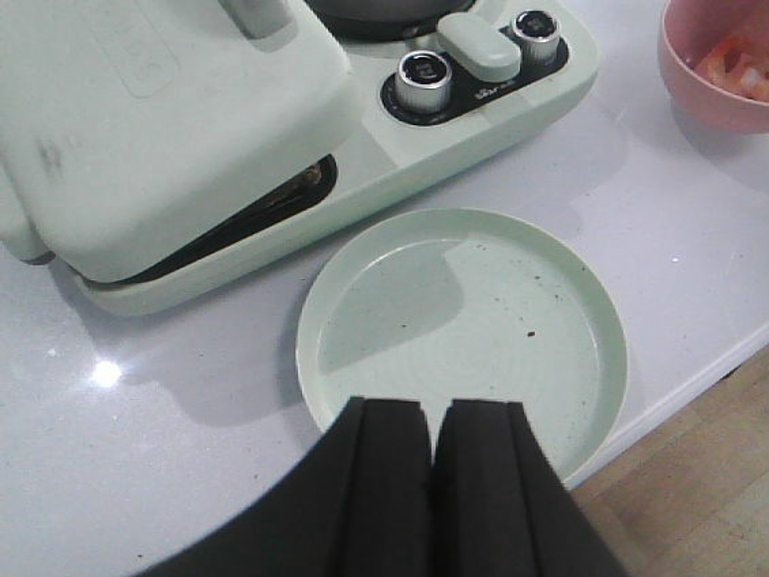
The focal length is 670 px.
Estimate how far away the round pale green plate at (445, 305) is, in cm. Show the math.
Real size ≈ 18.4 cm
Edge pixels: (306, 299), (626, 366)
Apparent size = sqrt((626 - 306)^2 + (366 - 299)^2) = 327 px
Depth = focal length * real size / apparent size = 670 * 18.4 / 327 = 37.7 cm
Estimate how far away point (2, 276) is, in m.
0.395
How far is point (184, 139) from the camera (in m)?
0.305
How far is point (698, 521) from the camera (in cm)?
114.0
